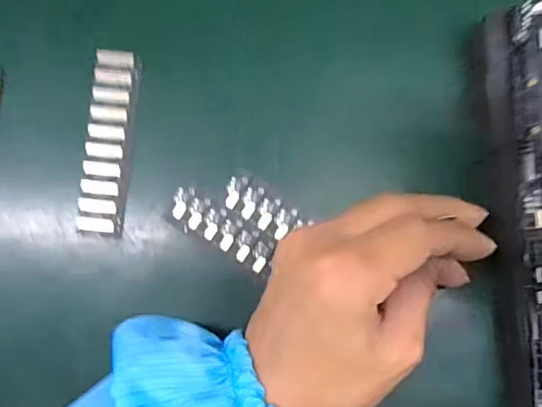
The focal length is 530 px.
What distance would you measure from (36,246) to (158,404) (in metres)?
0.128

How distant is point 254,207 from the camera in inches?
10.88

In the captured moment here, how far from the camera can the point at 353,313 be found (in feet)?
0.619

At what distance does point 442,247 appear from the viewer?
0.211 meters

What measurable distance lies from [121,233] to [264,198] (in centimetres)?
8.0

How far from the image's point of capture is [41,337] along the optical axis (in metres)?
0.276

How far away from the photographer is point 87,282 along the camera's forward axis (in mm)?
278

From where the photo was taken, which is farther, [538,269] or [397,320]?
[538,269]

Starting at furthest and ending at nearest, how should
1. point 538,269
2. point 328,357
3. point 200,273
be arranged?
1. point 200,273
2. point 538,269
3. point 328,357

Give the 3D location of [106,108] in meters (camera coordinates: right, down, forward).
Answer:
(-0.091, -0.052, 0.285)

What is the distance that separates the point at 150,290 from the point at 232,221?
0.191ft

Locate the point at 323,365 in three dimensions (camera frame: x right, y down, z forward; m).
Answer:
(0.019, 0.059, 0.190)

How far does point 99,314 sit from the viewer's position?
0.277m

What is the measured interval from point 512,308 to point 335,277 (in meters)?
0.110

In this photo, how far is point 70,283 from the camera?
277 mm

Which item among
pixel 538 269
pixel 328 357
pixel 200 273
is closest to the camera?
pixel 328 357

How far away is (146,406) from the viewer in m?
0.198

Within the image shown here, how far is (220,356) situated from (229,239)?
7.1cm

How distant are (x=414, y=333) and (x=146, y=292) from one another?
13.9cm

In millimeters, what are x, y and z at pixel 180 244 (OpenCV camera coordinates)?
(-48, 22, 276)

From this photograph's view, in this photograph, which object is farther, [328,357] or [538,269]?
[538,269]

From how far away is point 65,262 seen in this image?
0.278 meters
